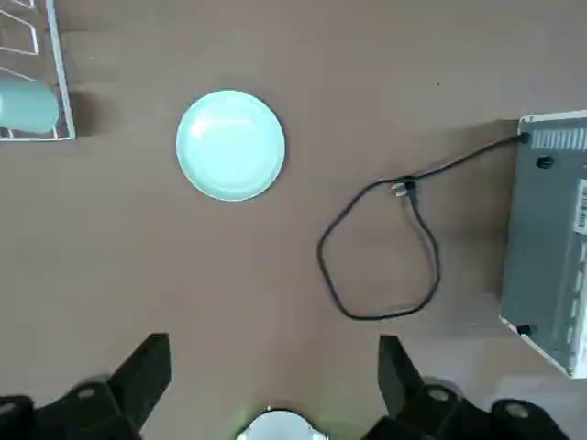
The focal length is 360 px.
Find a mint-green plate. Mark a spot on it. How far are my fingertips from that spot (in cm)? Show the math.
Where the fingertips would meet: at (276, 340), depth ≈ 15.6 cm
Mint-green plate: at (229, 141), depth ≈ 58.9 cm
Forward = object depth - fingertip depth = 58.9 - 15.6 = 43.3 cm
Right of the fingertips ≈ -10.0 cm
Down from the fingertips ≈ -18.9 cm
Straight-line distance = sqrt(forward^2 + right^2 + down^2) = sqrt(43.3^2 + (-10.0)^2 + (-18.9)^2) = 48.3 cm
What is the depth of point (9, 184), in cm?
62.0
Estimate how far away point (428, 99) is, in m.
0.579
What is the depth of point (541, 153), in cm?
52.1
